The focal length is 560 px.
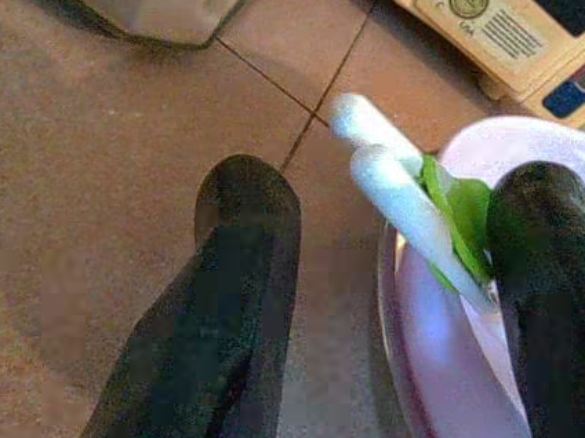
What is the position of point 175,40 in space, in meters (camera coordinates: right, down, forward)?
(-0.034, -0.053, 0.165)

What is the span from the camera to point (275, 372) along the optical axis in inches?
2.93

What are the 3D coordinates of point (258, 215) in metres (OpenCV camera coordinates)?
(-0.005, -0.001, 0.089)

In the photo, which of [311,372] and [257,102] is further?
[257,102]

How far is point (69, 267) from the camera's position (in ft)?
0.429

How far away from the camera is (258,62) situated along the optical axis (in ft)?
0.693

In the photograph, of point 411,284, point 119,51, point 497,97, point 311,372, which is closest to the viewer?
point 411,284

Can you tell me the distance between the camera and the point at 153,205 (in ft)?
0.498

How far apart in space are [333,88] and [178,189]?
9.7 centimetres

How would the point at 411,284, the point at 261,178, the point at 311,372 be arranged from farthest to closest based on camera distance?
1. the point at 311,372
2. the point at 411,284
3. the point at 261,178

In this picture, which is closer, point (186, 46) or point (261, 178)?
point (261, 178)

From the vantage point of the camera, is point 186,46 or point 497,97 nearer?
point 186,46

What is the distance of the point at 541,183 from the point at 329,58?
0.169 meters

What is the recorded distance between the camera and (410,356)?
12.1cm

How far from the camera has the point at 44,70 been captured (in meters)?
0.156

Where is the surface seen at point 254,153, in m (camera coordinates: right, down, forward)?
(-0.012, -0.021, 0.184)

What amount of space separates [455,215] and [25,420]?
89 mm

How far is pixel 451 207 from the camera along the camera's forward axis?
0.330 ft

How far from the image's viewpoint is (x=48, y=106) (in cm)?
15.1

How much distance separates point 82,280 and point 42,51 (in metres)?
0.070

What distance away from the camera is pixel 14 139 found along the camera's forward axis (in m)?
0.140

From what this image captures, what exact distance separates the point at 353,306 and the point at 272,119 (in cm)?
7.4

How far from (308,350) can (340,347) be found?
0.011 m
